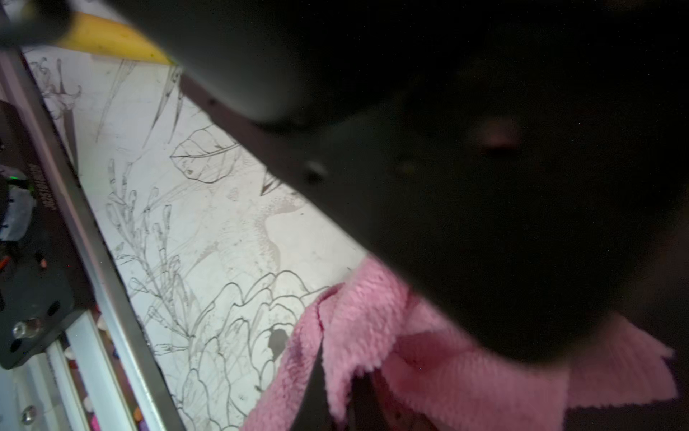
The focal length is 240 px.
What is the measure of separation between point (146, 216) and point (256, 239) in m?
0.086

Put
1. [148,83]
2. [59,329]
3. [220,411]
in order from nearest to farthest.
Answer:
[220,411]
[59,329]
[148,83]

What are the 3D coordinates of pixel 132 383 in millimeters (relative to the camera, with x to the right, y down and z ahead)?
(-127, 98, 148)

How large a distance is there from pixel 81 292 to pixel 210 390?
0.108 m

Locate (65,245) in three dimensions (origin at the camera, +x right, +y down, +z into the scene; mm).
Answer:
(-190, 22, 167)

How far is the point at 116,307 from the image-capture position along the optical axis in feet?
0.524

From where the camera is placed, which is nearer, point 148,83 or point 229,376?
point 229,376

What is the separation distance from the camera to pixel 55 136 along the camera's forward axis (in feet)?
0.653

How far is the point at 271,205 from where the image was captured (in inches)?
5.88

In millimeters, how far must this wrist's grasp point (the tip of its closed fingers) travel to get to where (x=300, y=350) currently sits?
18

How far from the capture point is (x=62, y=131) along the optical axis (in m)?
0.199

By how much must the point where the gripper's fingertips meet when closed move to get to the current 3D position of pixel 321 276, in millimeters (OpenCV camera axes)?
(-10, -17, 41)

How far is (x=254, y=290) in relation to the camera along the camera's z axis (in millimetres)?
143

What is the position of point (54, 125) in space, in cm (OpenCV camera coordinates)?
(-23.9, -6.8, 20.2)

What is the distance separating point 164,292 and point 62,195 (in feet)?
0.384

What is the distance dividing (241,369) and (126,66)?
23.3 cm

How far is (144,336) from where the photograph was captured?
0.502 feet

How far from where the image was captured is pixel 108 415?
14.7 cm

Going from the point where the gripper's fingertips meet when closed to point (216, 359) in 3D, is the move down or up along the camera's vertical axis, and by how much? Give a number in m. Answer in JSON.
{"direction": "down", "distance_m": 0.029}

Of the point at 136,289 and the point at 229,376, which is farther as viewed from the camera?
the point at 136,289

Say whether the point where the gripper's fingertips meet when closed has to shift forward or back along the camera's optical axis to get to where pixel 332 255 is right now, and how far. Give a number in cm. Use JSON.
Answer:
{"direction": "forward", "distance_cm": 4.1}

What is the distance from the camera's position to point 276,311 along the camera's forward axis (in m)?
0.138

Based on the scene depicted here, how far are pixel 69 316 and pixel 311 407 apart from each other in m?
0.192

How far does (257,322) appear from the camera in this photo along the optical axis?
0.457 feet

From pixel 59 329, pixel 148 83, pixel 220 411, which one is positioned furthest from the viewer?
pixel 148 83

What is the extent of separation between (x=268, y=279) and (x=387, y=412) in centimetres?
8.5

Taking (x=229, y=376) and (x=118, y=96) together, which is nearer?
(x=229, y=376)
